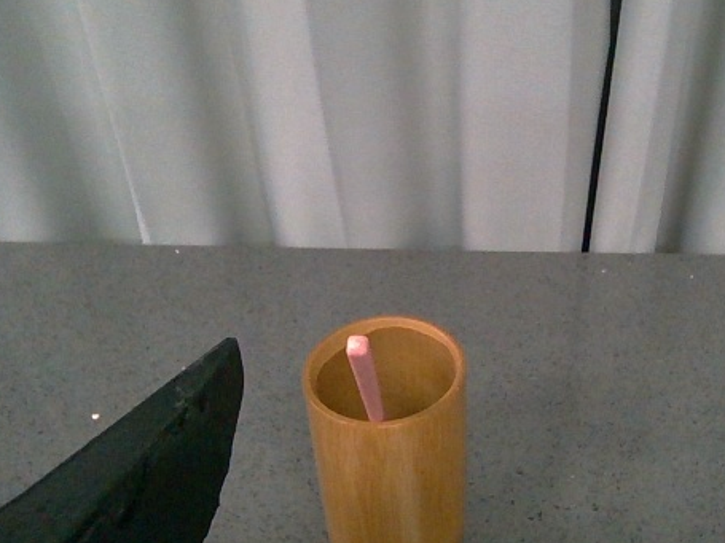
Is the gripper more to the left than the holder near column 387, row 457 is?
No
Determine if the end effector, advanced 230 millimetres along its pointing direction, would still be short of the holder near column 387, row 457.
No
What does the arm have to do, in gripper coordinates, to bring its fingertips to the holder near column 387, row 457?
Left: 32 millimetres / down: 173 millimetres / forward: 121 millimetres
